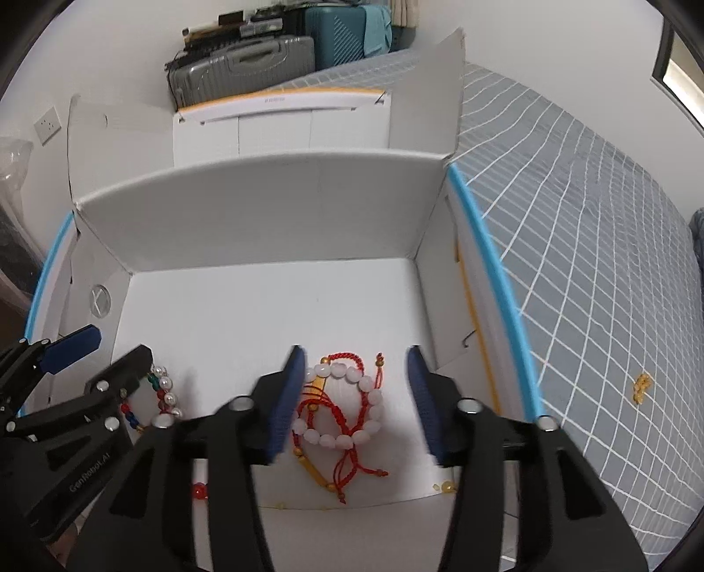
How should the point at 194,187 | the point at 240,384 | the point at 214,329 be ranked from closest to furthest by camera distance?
the point at 194,187
the point at 240,384
the point at 214,329

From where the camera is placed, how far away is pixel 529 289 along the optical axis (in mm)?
265

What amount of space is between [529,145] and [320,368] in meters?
0.672

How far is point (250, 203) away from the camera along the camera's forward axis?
0.611ft

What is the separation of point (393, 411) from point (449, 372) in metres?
0.053

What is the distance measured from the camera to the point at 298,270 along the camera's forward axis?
25.0cm

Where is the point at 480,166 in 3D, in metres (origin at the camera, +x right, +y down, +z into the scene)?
(0.210, -0.210, 0.404)

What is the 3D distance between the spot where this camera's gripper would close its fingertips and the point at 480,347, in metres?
0.069

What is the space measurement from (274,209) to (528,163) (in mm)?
532

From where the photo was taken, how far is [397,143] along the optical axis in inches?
12.41

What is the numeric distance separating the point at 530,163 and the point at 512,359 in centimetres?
53.8

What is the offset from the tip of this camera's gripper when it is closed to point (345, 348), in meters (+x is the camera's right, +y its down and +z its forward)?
(-0.012, 0.013, 0.088)

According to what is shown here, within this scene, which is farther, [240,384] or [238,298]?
[238,298]

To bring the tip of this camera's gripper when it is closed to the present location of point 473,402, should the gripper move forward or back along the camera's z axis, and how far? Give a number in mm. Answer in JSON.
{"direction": "back", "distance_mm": 54}

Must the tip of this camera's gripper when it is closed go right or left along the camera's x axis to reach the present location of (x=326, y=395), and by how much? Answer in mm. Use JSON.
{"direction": "left", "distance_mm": 26}

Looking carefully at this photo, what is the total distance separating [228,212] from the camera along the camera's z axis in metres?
0.190

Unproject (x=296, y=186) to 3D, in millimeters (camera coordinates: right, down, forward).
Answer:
(-44, -71, 180)

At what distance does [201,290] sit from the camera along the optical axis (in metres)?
0.233

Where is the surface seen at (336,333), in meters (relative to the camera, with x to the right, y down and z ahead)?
(-0.019, 0.039, 0.223)

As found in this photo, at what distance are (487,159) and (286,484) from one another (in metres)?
0.548

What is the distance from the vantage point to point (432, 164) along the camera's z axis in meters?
0.170

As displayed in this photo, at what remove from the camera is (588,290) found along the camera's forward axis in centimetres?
27.8

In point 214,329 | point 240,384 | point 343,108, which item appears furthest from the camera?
point 343,108

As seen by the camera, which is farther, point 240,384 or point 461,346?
point 240,384

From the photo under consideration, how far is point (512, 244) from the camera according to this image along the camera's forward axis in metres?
0.301

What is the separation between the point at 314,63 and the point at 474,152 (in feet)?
2.120

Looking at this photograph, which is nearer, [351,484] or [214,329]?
[351,484]
